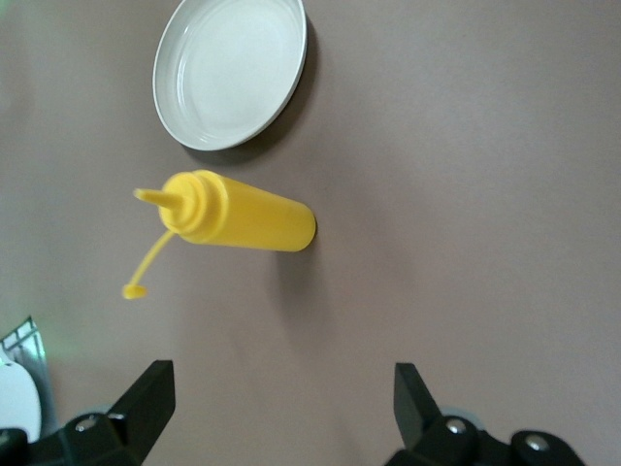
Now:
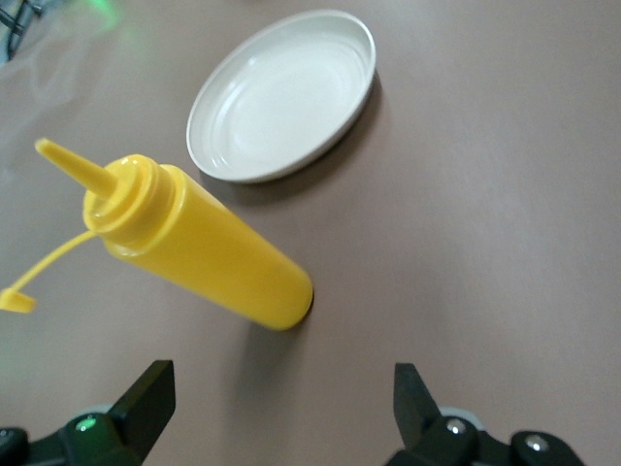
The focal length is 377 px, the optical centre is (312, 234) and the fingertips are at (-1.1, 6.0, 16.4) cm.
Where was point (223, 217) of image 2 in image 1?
[250, 193]
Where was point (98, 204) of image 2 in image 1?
[175, 215]
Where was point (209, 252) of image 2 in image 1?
[249, 220]
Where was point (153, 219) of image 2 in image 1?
[214, 213]
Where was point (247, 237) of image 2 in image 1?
[266, 199]
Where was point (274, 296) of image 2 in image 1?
[292, 231]
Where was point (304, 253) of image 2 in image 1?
[297, 190]
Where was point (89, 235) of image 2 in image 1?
[170, 233]
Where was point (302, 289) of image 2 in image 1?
[308, 220]
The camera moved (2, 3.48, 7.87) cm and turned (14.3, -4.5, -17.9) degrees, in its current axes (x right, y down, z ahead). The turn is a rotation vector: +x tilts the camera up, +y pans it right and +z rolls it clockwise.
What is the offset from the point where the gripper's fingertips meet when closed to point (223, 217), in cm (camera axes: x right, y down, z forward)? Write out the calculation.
Same point in image 1: (250, 193)
Lens distortion: small
With the camera's turn undone = (250, 193) rotated by (-14.3, 4.5, 17.9) degrees = (281, 274)
Shift in x = 281 − 223 = 58 px
Pixels from centre = 281 − 312 = -31 px
Depth = (focal length × move right − pixels from centre × move ahead) / shift = (377 × 2 − (-31) × 7.87) / 58 = (754 − (-243.97)) / 58 = 997.97 / 58 = 17.2 cm
Right of the camera = (x − centre x) × depth / focal length = (223 − 312) × 17.2 / 377 = -4.1 cm
Down from the camera = (y − centre y) × depth / focal length = (217 − 234) × 17.2 / 377 = -0.8 cm
Offset = (right, down, depth) − fingertips = (-4.1, -0.8, 17.2) − (-1.1, 6.0, 16.4) = (-3.0, -6.8, 0.8) cm
Is that point where the fingertips would close? no
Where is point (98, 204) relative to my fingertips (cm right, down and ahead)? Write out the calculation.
Same point in image 1: (175, 215)
Lens distortion: small
With the camera's turn undone = (175, 215) rotated by (-14.3, 4.5, 17.9) degrees = (204, 272)
Shift in x = 204 − 98 = 106 px
Pixels from centre = 204 − 312 = -108 px
Depth = (focal length × move right − pixels from centre × move ahead) / shift = (377 × 2 − (-108) × 7.87) / 106 = (754 − (-849.96)) / 106 = 1603.96 / 106 = 15.1 cm
Right of the camera = (x − centre x) × depth / focal length = (98 − 312) × 15.1 / 377 = -8.6 cm
Down from the camera = (y − centre y) × depth / focal length = (204 − 234) × 15.1 / 377 = -1.2 cm
Offset = (right, down, depth) − fingertips = (-8.6, -1.2, 15.1) − (-1.1, 6.0, 16.4) = (-7.5, -7.2, -1.3) cm
Is that point where the fingertips would close? no
